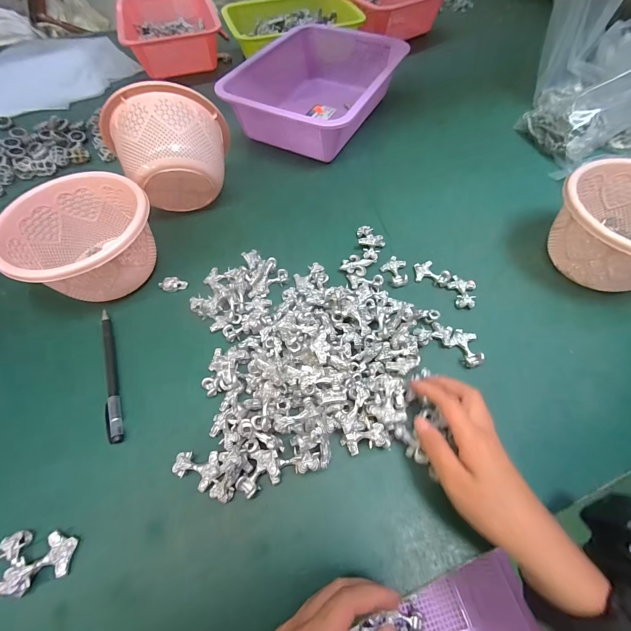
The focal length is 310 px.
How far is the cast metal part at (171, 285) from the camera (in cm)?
37.1
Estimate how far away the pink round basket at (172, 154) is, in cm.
39.4
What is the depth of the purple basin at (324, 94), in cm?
51.9
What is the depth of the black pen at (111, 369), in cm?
31.3
